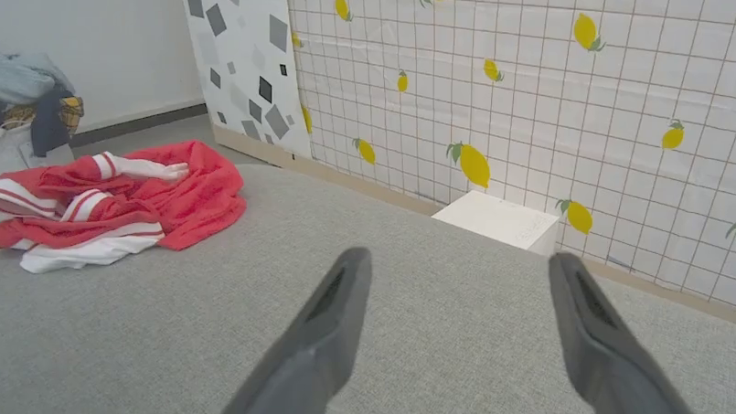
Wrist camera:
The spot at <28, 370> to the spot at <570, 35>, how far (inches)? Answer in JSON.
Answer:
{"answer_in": 32.8}
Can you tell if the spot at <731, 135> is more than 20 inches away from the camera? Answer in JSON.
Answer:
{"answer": true}
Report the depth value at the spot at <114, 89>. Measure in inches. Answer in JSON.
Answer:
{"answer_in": 75.9}
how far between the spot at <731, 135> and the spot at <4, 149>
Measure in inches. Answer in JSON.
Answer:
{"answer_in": 65.5}
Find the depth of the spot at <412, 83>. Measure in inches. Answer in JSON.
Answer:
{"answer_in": 41.1}
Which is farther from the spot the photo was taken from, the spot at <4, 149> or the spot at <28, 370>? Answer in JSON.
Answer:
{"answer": "spot at <4, 149>"}
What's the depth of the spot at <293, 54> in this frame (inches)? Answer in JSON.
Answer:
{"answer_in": 50.6}
